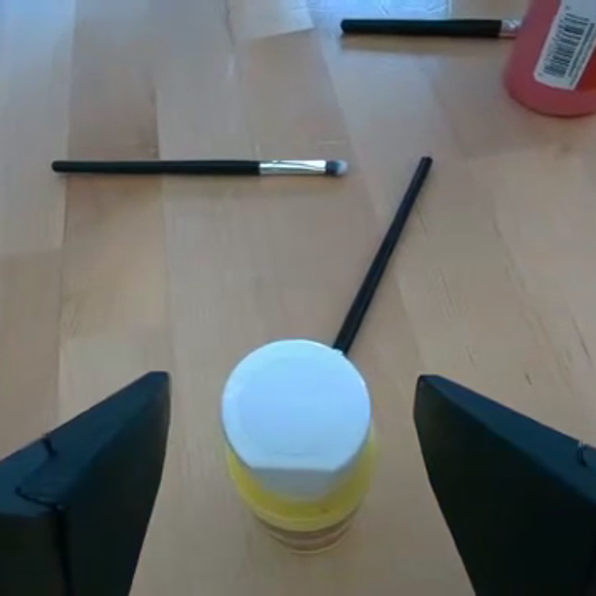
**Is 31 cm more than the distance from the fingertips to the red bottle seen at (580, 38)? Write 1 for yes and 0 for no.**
1

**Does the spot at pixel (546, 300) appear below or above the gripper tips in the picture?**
above

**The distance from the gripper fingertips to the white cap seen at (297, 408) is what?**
approx 1.5 cm

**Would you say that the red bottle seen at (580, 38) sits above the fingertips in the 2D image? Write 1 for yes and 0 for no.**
1

